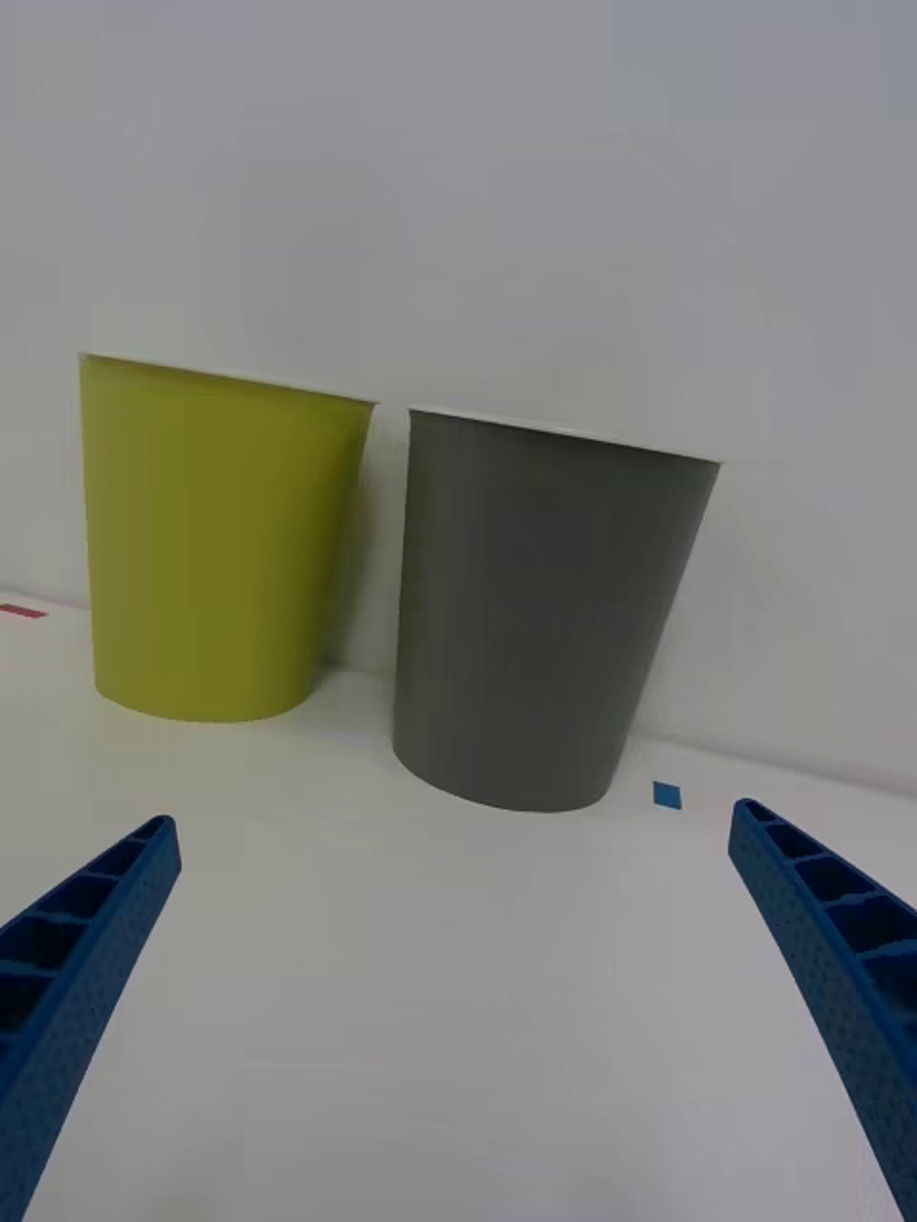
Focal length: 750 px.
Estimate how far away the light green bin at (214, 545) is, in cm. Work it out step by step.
Physical span ≈ 16.3 cm
Edges: (88, 529), (333, 569)
Apparent span = √((333 − 88)² + (569 − 529)²) = 248 px
Distance = focal length × physical span / apparent span = 750 × 16.3 / 248 = 49.3 cm
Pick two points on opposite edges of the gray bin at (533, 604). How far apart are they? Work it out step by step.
Physical span ≈ 16.3 cm
Edges: (401, 596), (656, 643)
Apparent span = √((656 − 401)² + (643 − 596)²) = 259 px
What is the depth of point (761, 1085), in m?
0.29
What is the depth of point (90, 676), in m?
0.55
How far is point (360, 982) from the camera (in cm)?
30.4
